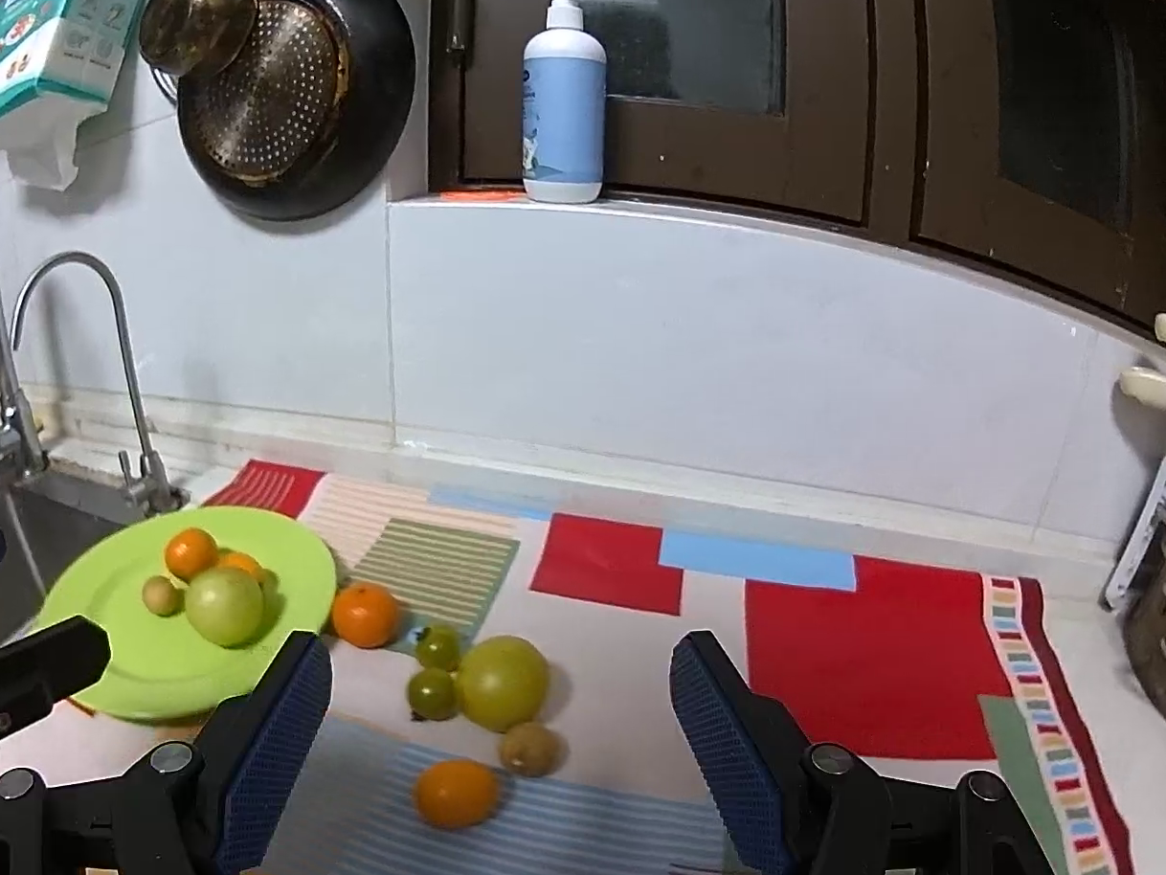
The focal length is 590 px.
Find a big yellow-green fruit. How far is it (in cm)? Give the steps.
Pixel: (504, 677)
Endpoints: (459, 668), (545, 697)
Apparent size = √((545 - 459)² + (697 - 668)²) = 91 px
True size ≈ 4.5 cm
Distance = focal length × true size / apparent size = 590 × 4.5 / 91 = 29.2 cm
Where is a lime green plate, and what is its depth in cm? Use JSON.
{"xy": [165, 672], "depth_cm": 30.5}
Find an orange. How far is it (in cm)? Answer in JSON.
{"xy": [452, 793], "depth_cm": 23.4}
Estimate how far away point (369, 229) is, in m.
0.426
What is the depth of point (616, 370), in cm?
42.6
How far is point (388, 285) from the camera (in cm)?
44.4
